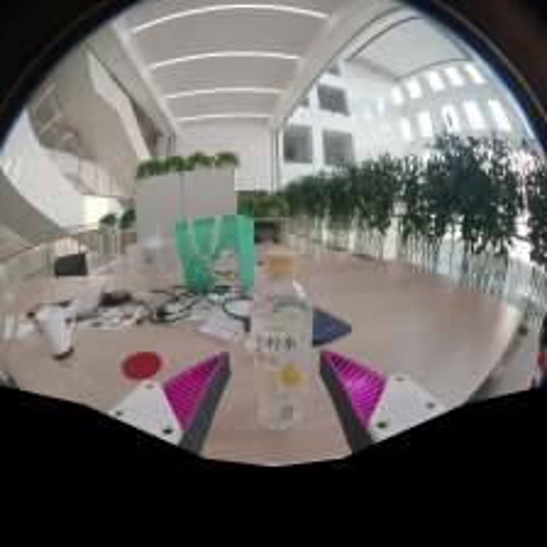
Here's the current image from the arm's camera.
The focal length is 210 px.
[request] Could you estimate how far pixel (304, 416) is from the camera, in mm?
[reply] 239
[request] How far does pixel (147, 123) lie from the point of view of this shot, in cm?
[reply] 541.0
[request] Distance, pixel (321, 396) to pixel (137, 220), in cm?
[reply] 335.2
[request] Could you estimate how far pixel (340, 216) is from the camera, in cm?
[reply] 360.8
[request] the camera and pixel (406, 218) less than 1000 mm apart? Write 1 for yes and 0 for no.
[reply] 0
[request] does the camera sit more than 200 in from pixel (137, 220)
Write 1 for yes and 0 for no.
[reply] 0
